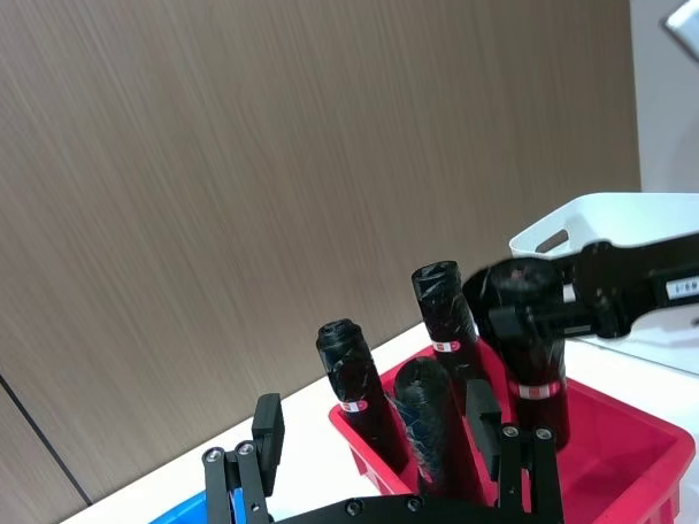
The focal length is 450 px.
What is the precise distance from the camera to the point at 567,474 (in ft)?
1.242

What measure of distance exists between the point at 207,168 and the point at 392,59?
0.277m

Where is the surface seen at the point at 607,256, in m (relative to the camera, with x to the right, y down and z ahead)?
(0.161, -0.003, 0.278)

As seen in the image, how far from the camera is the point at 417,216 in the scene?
0.647 m

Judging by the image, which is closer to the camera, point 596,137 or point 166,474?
point 166,474

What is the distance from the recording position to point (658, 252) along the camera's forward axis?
260mm

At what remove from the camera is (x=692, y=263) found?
24.0 centimetres

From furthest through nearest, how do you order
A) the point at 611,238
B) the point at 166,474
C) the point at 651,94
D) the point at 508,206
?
the point at 651,94
the point at 508,206
the point at 611,238
the point at 166,474

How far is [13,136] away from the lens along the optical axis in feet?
1.434

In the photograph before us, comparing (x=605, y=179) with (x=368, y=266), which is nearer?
(x=368, y=266)

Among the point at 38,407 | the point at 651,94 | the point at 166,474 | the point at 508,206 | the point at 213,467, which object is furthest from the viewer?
the point at 651,94

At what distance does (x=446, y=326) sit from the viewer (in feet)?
1.427

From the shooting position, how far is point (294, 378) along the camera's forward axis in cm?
61.7

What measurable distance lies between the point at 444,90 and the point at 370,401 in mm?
438

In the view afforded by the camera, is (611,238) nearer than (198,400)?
No

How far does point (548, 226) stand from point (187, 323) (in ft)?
1.580

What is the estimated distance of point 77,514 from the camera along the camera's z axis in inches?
20.88

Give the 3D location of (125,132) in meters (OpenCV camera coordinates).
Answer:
(-0.236, -0.137, 0.476)

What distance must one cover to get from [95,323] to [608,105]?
84.3 cm

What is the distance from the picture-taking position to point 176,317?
535mm

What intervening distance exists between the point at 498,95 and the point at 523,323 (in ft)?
1.608

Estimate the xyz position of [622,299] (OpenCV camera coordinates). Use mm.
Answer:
(155, 21, 253)

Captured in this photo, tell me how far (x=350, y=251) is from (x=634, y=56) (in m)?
0.615
